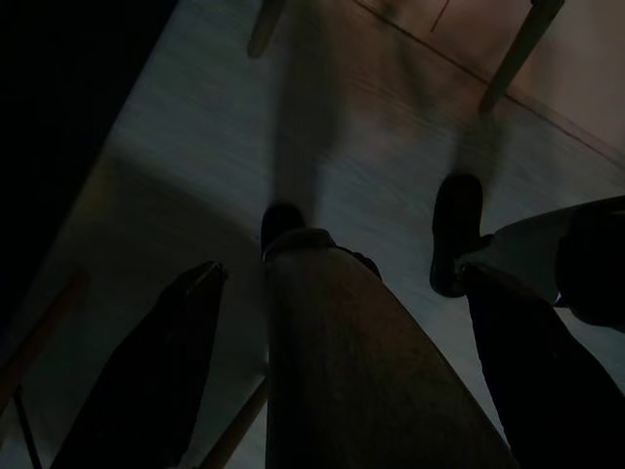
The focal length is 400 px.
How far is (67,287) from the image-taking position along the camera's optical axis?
593 mm

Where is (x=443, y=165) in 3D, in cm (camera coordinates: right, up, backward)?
(19.6, 10.4, -60.8)

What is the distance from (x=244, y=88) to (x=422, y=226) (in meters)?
0.335

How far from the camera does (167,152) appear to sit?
22.89 inches

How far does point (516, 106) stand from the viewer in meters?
0.604

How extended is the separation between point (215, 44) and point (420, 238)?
41.6cm

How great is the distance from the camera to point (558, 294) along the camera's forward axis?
32.0cm

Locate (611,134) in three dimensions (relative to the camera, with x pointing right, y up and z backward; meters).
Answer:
(0.465, 0.156, -0.622)

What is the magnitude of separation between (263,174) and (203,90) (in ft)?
0.472

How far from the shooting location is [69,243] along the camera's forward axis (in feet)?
1.946

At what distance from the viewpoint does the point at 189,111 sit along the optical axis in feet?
1.862

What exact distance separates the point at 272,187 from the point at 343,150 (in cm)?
11.8

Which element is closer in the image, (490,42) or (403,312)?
(403,312)

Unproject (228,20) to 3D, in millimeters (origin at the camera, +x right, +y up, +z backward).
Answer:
(-123, 300, -558)

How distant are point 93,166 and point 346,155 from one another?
0.376 meters

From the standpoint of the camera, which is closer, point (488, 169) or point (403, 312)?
point (403, 312)

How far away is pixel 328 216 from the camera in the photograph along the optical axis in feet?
1.958

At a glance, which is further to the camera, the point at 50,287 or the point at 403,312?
the point at 50,287

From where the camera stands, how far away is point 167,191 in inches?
23.41

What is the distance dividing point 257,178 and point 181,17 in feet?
0.816

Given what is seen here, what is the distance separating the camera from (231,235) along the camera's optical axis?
1.994 feet
